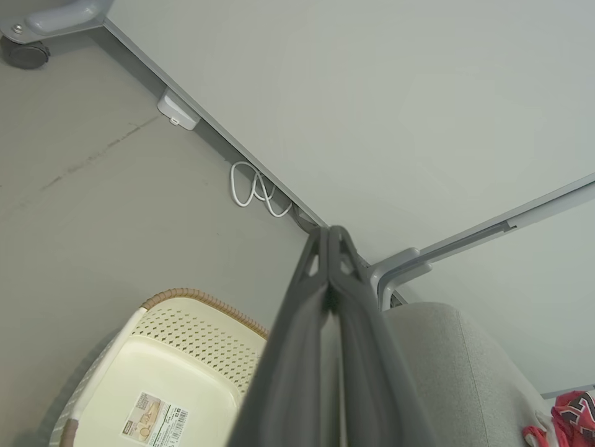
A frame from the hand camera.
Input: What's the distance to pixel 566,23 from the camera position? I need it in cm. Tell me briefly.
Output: That's 45.6 centimetres.
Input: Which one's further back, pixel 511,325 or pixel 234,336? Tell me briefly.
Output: Pixel 511,325 sits farther back.
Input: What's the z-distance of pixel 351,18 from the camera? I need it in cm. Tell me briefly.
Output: Approximately 54.2 centimetres.
